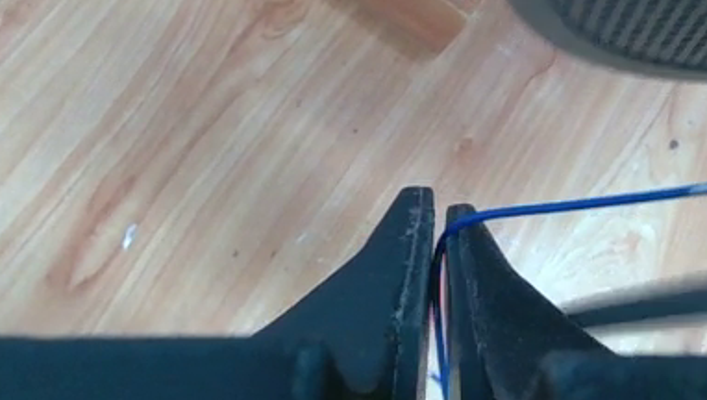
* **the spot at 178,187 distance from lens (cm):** 32.9
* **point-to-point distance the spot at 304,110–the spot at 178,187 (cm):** 6.0
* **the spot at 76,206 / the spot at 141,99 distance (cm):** 4.9
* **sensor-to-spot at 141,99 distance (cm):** 33.2
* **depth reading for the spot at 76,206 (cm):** 32.1
